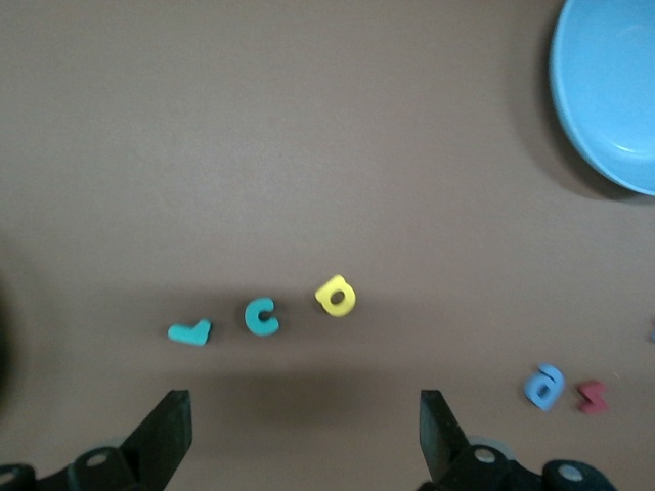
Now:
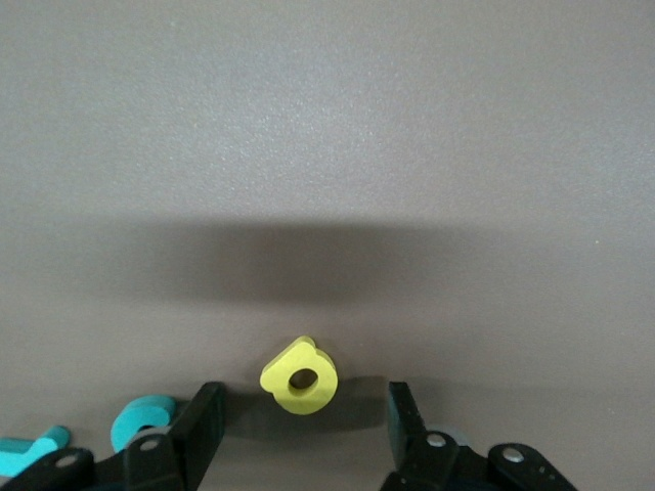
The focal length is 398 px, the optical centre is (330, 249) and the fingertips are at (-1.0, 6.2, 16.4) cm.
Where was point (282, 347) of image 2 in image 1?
[328, 279]
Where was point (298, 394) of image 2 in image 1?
[335, 305]
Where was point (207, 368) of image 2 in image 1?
[284, 289]
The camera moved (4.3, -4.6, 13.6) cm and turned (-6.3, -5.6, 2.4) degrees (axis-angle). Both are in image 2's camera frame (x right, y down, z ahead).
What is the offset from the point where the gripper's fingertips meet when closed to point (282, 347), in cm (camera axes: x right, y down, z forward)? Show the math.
In image 1: (328, 279)
Lens distortion: small
Without the rotation = (328, 279) rotated by (6.3, 5.6, -2.4) degrees = (367, 234)
Parallax in y = 234 - 347 = -113 px
Pixels from centre = 234 - 249 = -15 px
Depth = (focal length * move down - pixels from centre * move ahead) / parallax = (398 * (-4.6) - (-15) * 13.6) / (-113) = (-1830.8 - (-204)) / (-113) = -1626.8 / (-113) = 14.4 cm
Right of the camera = (x - centre x) * depth / focal length = (282 - 330) * 14.4 / 398 = -1.7 cm
Down from the camera = (y - centre y) * depth / focal length = (347 - 249) * 14.4 / 398 = 3.5 cm
From the fingertips = (right, down, depth) - fingertips = (-1.7, 3.5, 14.4) - (-1.0, 6.2, 16.4) = (-0.7, -2.7, -2.0) cm
Is that point where the fingertips would close? no
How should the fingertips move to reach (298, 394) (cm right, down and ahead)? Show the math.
In image 1: (335, 305)
Lens distortion: small
Without the rotation = (335, 305) rotated by (6.3, 5.6, -2.4) degrees = (375, 260)
Parallax in y = 260 - 394 = -134 px
Pixels from centre = 260 - 249 = 11 px
Depth = (focal length * move down - pixels from centre * move ahead) / parallax = (398 * (-4.6) - 11 * 13.6) / (-134) = (-1830.8 - 149.6) / (-134) = -1980.4 / (-134) = 14.8 cm
Right of the camera = (x - centre x) * depth / focal length = (298 - 330) * 14.8 / 398 = -1.2 cm
Down from the camera = (y - centre y) * depth / focal length = (394 - 249) * 14.8 / 398 = 5.4 cm
From the fingertips = (right, down, depth) - fingertips = (-1.2, 5.4, 14.8) - (-1.0, 6.2, 16.4) = (-0.2, -0.8, -1.6) cm
Is that point where the fingertips would close? yes
